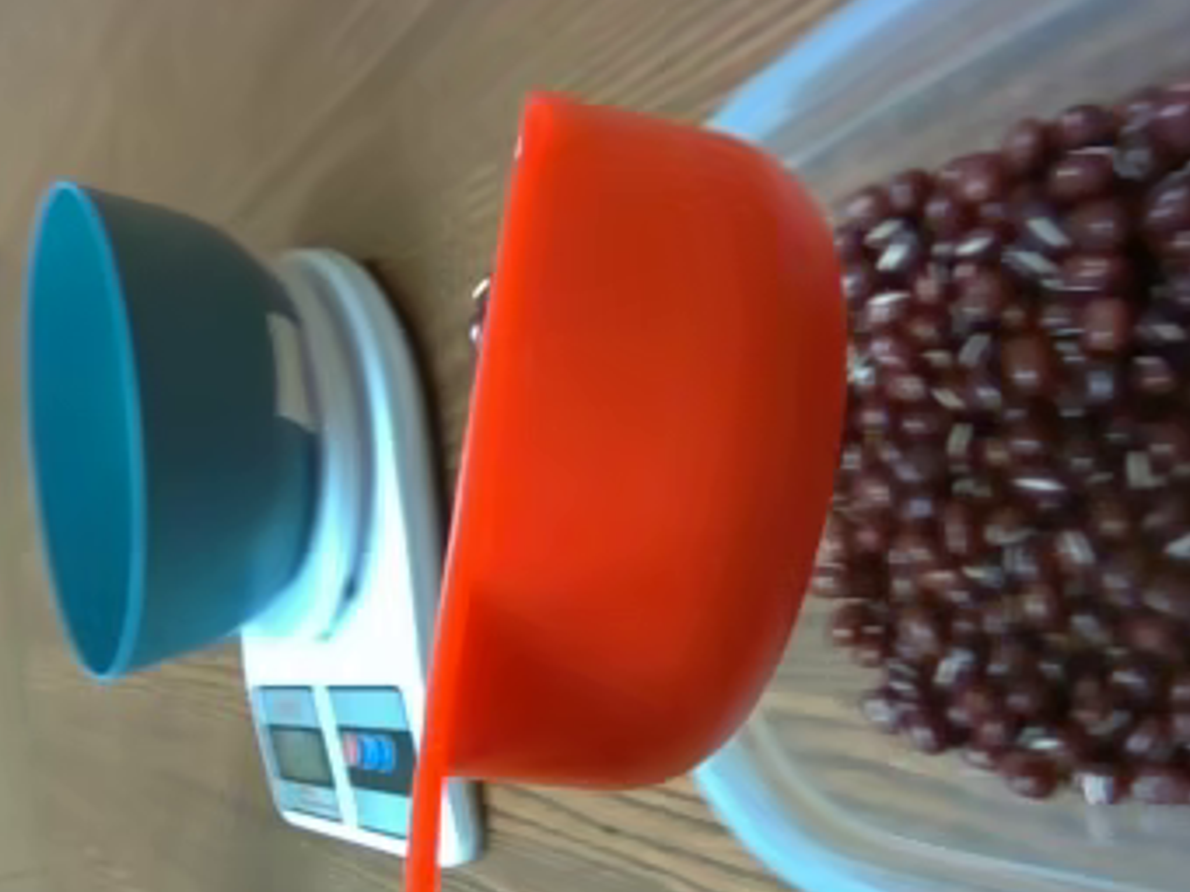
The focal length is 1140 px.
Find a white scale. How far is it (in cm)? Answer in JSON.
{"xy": [337, 641], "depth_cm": 40.7}
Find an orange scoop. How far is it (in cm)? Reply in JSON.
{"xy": [663, 341], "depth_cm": 9.6}
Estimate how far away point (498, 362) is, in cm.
9.4
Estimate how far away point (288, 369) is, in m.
0.350
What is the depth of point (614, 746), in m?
0.103
